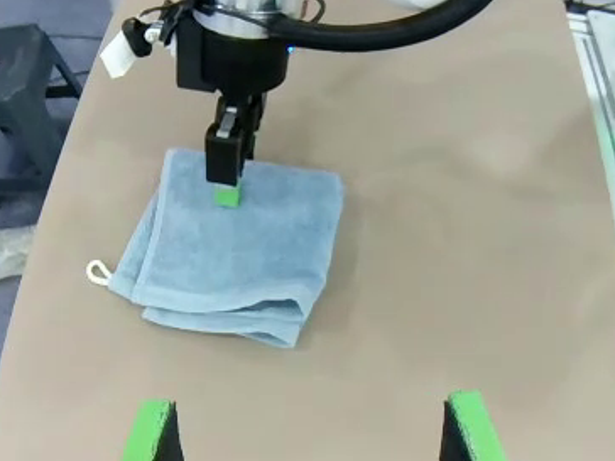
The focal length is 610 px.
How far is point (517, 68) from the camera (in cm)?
69.0
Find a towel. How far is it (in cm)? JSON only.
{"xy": [208, 267], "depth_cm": 56.8}
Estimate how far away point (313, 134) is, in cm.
64.0
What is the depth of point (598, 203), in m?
0.606
